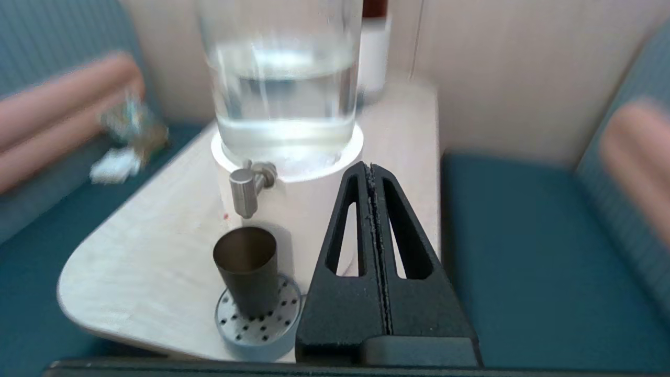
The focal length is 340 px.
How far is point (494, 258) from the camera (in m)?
0.98
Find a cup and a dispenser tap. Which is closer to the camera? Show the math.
Cup: at (245, 249), depth ~ 43.7 cm
Dispenser tap: at (252, 178), depth ~ 35.4 cm
Compare the depths: 35.4 < 43.7
Closer to the camera: dispenser tap
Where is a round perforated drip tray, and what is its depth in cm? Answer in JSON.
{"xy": [259, 338], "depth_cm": 43.6}
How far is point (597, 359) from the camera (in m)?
0.76
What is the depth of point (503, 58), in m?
1.15
